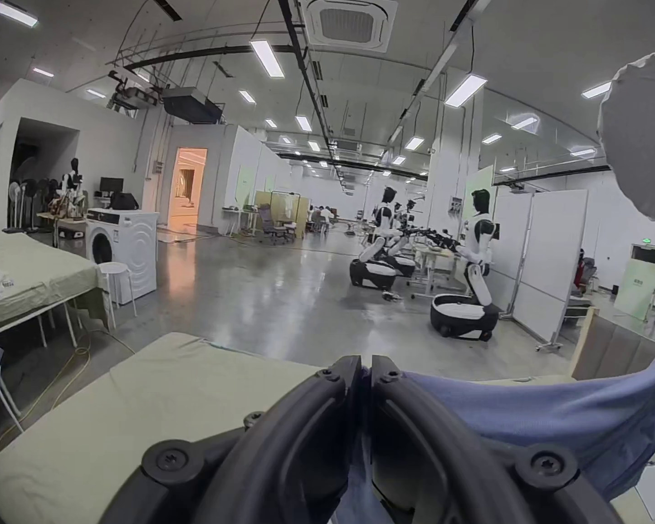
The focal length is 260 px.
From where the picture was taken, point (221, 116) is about 651.5 cm away.
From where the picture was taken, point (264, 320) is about 244.7 cm away.
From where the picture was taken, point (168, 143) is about 640.8 cm away.
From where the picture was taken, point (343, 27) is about 215.5 cm away.
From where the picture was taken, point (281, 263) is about 494.7 cm away.
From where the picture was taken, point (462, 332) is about 230.3 cm away.
